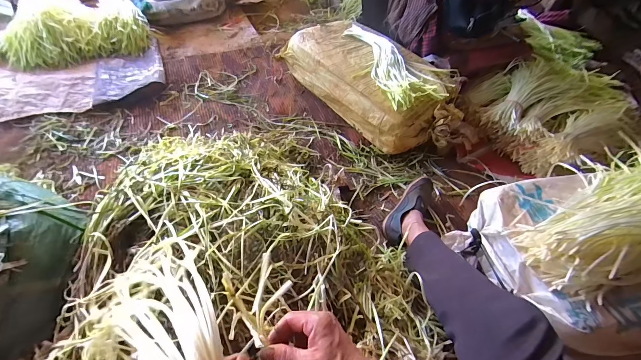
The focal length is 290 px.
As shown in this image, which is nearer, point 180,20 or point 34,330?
point 34,330

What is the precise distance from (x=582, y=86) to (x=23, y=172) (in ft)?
6.294

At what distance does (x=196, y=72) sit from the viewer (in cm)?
129.9

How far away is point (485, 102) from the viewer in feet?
4.173

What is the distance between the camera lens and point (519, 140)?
1032mm

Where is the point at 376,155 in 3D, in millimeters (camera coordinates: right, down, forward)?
(203, -90, 1051)

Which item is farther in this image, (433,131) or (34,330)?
(433,131)

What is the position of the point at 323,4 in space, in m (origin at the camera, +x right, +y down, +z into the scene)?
(0.022, -1.110, 1.828)

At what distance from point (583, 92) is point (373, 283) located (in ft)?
3.483

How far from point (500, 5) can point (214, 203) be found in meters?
1.143

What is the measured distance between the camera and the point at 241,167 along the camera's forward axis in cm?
72.6

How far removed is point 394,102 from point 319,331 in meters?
0.822

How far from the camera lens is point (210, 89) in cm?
124.9

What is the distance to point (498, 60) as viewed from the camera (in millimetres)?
1219

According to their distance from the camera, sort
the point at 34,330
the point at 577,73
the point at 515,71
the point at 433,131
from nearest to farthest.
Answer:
the point at 34,330, the point at 433,131, the point at 577,73, the point at 515,71

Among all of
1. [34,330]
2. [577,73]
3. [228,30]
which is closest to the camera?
[34,330]

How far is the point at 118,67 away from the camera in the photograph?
1265 mm

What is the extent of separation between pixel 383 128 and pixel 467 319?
64.6 centimetres

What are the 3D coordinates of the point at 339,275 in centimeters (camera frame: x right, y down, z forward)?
(3.7, 18.9, 57.6)

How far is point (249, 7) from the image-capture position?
1.709 m

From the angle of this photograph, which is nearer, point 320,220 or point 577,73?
point 320,220

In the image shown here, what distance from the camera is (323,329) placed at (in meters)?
0.295

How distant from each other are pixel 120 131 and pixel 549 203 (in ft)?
4.414
